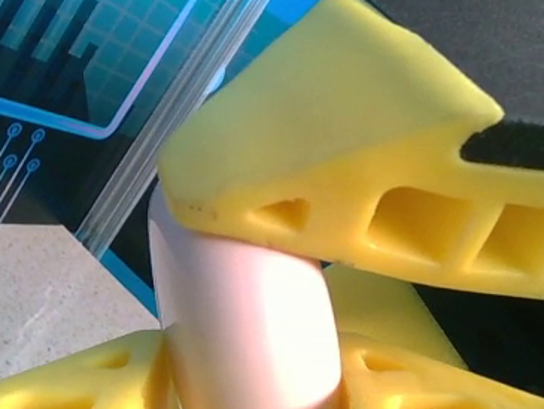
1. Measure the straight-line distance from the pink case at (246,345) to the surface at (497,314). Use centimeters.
Approx. 8.6 cm.
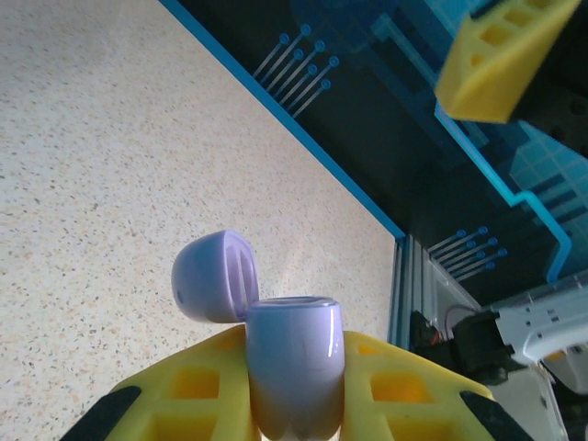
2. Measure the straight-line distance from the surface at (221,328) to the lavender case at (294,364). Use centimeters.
Approx. 32.4 cm.
